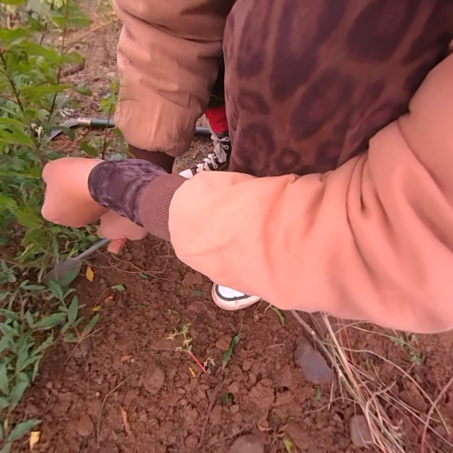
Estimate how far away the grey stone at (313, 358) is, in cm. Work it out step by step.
Edge pixels: (299, 335), (329, 384)
Physical size ≈ 8.1 cm
Size in pixels = √((329 - 299)² + (384 - 335)²) = 57 px
Focal length ≈ 240 px
Distance from the camera = focal length · physical size / size in pixels = 240 · 8.1 / 57 = 34.1 cm
